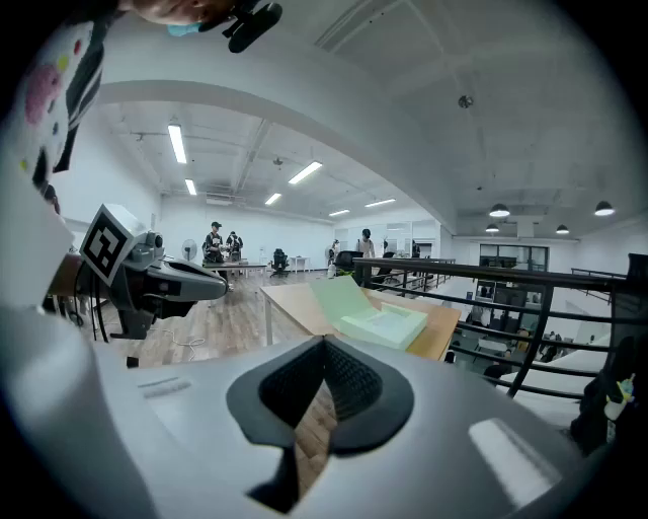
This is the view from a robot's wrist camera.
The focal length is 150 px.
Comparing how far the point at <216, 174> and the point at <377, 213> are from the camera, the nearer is the point at <216, 174>.
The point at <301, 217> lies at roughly 6.80 m from the camera.
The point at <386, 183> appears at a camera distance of 4.82 m.
